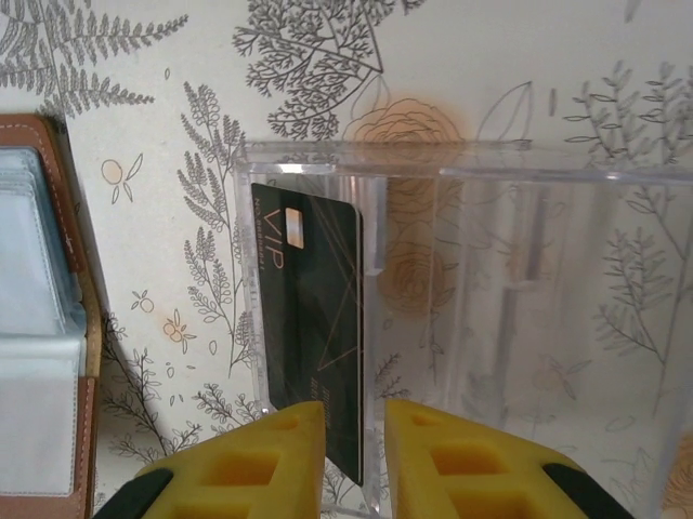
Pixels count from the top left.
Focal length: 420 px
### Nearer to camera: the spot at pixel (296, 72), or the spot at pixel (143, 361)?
the spot at pixel (296, 72)

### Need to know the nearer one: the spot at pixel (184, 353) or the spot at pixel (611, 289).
the spot at pixel (611, 289)

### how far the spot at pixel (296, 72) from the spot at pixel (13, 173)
roughly 4.0 inches

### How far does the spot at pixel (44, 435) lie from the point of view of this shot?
roughly 6.5 inches

